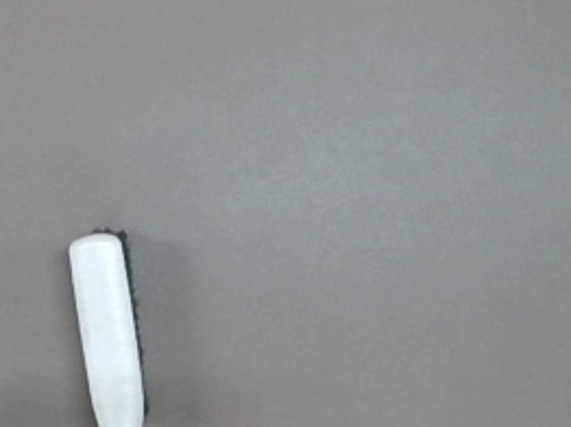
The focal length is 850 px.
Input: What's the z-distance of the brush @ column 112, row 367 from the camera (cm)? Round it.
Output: Roughly 58 cm from the viewpoint.
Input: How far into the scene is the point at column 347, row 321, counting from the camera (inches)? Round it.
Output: That's 25 in.
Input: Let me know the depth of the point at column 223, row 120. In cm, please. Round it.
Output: Looks like 64 cm.
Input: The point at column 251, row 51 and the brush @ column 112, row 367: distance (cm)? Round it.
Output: About 25 cm apart.
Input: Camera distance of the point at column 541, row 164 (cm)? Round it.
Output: About 66 cm from the camera.
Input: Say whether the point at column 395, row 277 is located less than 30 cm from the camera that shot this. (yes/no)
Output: No.
